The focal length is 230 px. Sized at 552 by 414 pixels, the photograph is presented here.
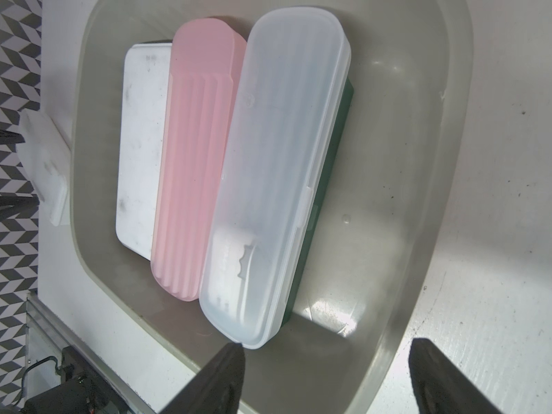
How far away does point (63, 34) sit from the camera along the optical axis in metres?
0.405

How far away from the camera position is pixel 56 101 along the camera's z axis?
429 mm

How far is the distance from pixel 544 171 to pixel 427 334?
11.5 cm

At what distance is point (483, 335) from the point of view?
12.9 centimetres

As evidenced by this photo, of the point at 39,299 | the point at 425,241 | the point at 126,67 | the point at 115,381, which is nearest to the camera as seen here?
the point at 425,241

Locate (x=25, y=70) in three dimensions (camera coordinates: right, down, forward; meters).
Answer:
(-0.435, -0.223, 0.466)

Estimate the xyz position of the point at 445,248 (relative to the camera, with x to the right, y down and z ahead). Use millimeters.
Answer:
(111, 26, 139)

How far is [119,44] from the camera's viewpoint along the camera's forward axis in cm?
25.4

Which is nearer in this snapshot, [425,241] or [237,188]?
[425,241]

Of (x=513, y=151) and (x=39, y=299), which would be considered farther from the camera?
(x=39, y=299)

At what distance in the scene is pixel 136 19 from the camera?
0.234 m

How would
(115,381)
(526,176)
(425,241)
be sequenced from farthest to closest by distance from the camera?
(115,381), (526,176), (425,241)

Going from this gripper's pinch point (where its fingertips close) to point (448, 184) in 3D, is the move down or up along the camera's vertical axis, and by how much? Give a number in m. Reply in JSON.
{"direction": "up", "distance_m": 0.062}

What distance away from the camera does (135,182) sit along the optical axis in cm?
25.7

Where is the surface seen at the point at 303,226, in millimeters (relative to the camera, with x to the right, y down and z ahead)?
(19, 12, 154)

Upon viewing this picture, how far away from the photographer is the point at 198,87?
0.196 metres

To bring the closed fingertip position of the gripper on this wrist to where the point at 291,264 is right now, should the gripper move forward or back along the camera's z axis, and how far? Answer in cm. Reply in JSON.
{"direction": "forward", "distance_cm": 6.8}

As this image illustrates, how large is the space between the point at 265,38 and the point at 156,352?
34.6 cm

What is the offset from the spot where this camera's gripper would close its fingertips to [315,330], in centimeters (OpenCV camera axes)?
(1.8, 4.2, 9.5)

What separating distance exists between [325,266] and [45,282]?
56.7cm

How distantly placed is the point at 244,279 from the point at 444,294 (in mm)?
136

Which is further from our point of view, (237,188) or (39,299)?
(39,299)

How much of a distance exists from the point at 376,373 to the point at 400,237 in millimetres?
82

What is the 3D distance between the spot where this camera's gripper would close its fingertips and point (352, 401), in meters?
0.052

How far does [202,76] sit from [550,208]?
24.5 centimetres

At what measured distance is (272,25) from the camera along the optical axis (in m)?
0.155

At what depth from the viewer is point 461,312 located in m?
0.135
